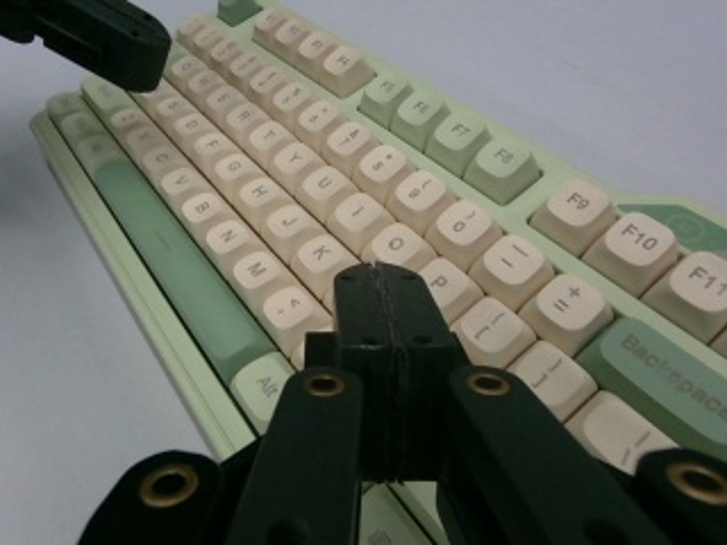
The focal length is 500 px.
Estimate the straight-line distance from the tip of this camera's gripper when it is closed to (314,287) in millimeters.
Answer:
42

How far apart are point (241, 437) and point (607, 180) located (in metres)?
0.17

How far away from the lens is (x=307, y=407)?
2.55 inches

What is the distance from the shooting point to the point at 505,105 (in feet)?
0.78

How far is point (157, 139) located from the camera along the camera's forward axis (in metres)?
0.20

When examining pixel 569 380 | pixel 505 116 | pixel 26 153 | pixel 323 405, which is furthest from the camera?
pixel 26 153

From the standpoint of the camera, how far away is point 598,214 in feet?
0.47

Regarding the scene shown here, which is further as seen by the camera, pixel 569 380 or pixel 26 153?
pixel 26 153

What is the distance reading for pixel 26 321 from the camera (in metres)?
0.19

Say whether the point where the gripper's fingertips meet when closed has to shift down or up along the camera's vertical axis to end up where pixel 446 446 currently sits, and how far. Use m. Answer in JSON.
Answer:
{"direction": "down", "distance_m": 0.019}

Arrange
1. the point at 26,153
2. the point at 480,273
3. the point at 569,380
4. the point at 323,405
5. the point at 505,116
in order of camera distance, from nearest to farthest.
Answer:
1. the point at 323,405
2. the point at 569,380
3. the point at 480,273
4. the point at 505,116
5. the point at 26,153

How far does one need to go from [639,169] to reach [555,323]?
110 mm

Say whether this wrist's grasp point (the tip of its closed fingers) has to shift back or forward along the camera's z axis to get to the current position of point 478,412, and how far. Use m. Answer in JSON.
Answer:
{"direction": "back", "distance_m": 0.049}

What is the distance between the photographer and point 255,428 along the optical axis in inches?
5.06

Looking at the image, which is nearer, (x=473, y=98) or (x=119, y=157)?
(x=119, y=157)

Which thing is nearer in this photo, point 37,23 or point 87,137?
point 37,23

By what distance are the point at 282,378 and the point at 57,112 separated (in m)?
0.19

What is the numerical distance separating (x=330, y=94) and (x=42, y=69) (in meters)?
0.23

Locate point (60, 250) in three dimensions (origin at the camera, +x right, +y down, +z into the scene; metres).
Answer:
(-0.134, -0.010, 0.209)

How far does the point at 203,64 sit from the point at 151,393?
0.511 feet

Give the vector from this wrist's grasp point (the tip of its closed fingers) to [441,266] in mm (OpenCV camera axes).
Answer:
(21, -8, 33)

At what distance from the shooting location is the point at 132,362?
0.17 metres

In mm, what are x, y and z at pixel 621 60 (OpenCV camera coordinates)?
(126, -104, 248)

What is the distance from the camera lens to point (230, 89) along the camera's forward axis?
21.3cm

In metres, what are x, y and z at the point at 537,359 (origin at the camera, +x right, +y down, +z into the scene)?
(0.043, 0.022, 0.127)

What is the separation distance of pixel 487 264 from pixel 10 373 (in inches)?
6.83

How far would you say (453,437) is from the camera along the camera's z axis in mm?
67
